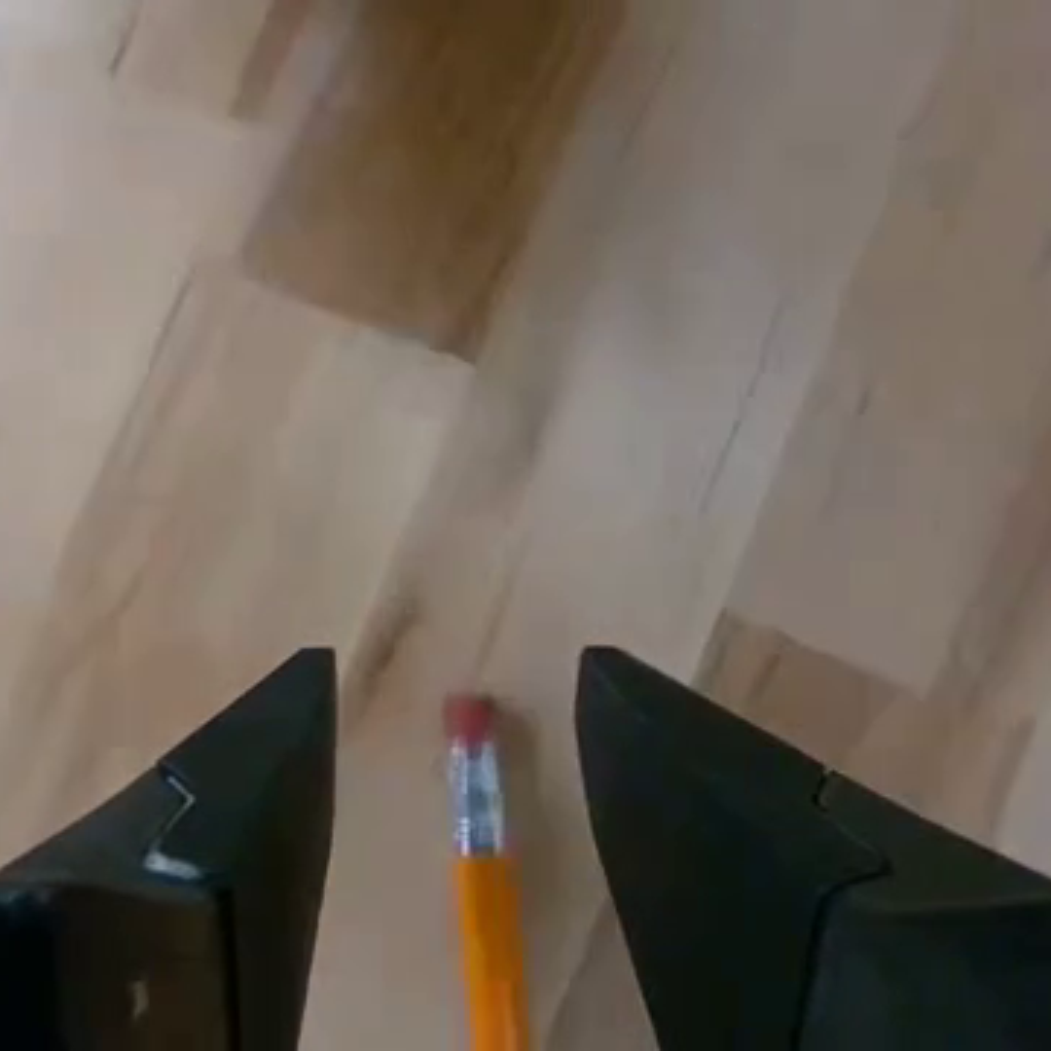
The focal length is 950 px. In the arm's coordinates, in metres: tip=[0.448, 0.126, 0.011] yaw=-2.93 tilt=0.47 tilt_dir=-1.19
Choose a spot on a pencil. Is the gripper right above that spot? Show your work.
Pencil: at (489, 921)
Going straight down, the gripper lands at: (475, 691)
Offset right in the picture: about 0.002 m
Offset up in the picture: about -0.029 m
Picture right, in the arm's axes = (cos(yaw), sin(yaw)) = (cos(-2.93), sin(-2.93)) = (-0.978, -0.210)
Picture up, in the arm's axes = (-sin(yaw), cos(yaw)) = (0.210, -0.978)
Move = offset right * picture right + offset up * picture up = 0.002 * (-0.978, -0.210) + (-0.029) * (0.210, -0.978) = (-0.008, 0.028) m
Target = tip + move = (0.448, 0.126) + (-0.008, 0.028) = (0.440, 0.154) m
Distance to move = sqrt((-0.008)^2 + 0.028^2) = 0.029 m
Lined up (within 0.02 m)? 0.029 >= 0.02, so no
